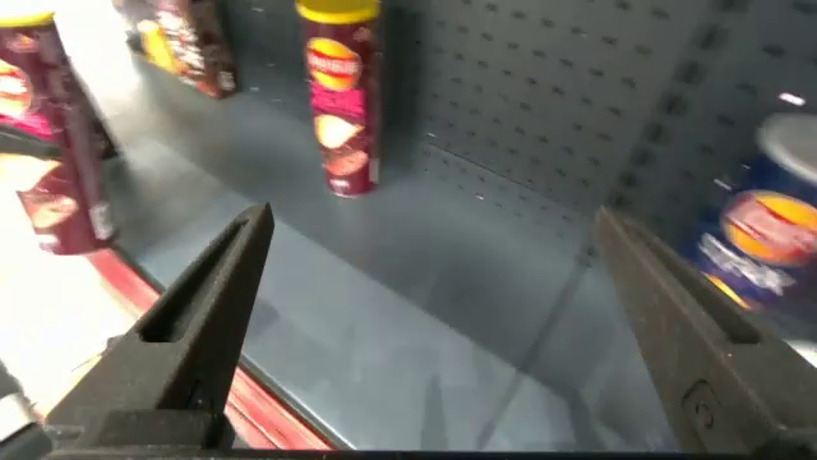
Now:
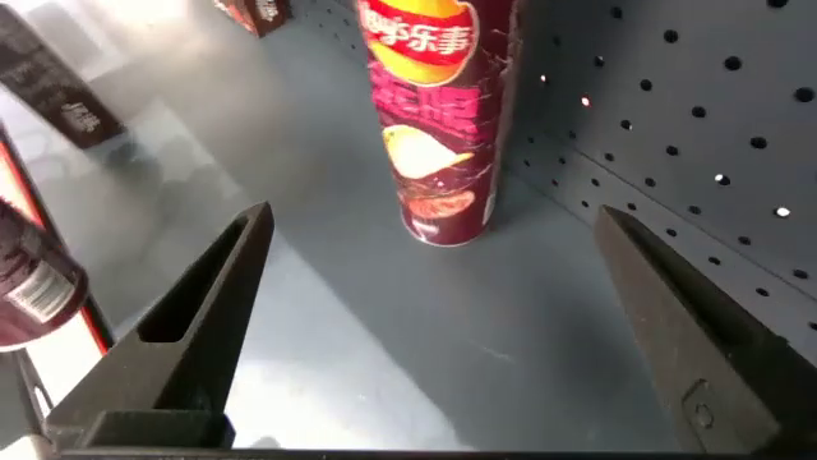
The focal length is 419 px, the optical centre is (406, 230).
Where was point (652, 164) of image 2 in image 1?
[448, 134]
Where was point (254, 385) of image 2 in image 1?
hidden
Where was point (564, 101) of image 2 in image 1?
[406, 110]
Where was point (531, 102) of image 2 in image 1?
[391, 114]
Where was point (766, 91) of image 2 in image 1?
[472, 90]
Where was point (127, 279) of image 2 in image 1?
[140, 233]
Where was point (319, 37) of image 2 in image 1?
[261, 100]
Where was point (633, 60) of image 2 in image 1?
[427, 84]
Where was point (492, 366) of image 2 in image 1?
[385, 249]
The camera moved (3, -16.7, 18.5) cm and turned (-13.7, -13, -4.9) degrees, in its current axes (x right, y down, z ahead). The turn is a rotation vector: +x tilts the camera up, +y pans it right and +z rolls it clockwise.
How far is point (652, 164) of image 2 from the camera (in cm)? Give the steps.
In image 1: (448, 134)
Lens distortion: small
Without the rotation = (448, 134) rotated by (13.7, 13, 4.9) degrees = (571, 20)
Parallax in y = 20 − 164 = -144 px
Pixels from centre = 20 − 230 = -210 px
Depth = (focal length × move down − pixels from centre × move ahead) ÷ parallax = (419 × (-16.7) − (-210) × 18.5) ÷ (-144) = (-6997.3 − (-3885)) ÷ (-144) = -3112.3 ÷ (-144) = 21.6 cm
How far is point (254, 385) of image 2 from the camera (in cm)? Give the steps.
In image 1: hidden, so can't triangulate
Depth ≈ 26.4 cm
